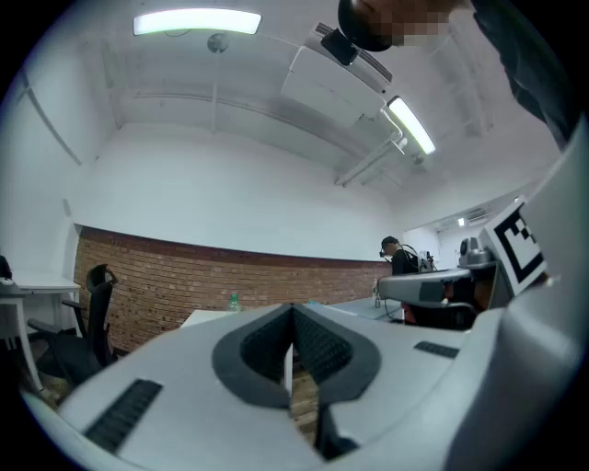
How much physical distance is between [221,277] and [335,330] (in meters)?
1.605

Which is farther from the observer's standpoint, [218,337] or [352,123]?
[352,123]

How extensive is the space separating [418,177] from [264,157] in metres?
3.622

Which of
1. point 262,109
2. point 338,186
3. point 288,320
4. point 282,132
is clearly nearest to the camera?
point 288,320

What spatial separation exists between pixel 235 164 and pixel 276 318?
1.985m

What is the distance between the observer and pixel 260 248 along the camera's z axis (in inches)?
59.84

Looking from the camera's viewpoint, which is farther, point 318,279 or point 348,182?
point 348,182

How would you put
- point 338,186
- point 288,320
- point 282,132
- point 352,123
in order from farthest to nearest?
point 338,186, point 282,132, point 352,123, point 288,320

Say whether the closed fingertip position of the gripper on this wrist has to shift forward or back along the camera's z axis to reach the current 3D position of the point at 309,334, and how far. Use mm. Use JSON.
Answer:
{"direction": "back", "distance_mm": 28}

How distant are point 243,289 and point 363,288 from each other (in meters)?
2.020

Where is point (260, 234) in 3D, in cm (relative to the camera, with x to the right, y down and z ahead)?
(-37.4, -2.3, 156.1)

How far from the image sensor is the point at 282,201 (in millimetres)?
1801

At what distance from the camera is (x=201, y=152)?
4.758ft

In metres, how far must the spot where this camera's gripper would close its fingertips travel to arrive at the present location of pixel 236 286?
1.557

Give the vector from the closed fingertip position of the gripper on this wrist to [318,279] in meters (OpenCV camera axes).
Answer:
(0.350, 0.559, 1.796)

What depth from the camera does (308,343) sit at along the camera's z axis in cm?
8.2

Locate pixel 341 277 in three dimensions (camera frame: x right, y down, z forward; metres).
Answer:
(0.764, 0.655, 2.090)

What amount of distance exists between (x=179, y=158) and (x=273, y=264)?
1808mm

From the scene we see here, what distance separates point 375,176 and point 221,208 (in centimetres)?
301.0

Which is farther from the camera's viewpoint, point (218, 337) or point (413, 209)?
point (413, 209)

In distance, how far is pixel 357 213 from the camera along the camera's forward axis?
8.027 feet

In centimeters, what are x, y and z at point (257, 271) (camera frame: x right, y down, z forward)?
(-42.7, 42.0, 157.7)

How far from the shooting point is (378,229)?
2655 millimetres

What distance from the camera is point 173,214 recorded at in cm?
118.4

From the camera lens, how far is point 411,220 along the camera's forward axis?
2.801 meters

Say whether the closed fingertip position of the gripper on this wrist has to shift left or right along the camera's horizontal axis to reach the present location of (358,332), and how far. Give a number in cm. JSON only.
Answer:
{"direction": "right", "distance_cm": 2.6}

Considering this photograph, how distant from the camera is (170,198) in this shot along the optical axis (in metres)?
1.196
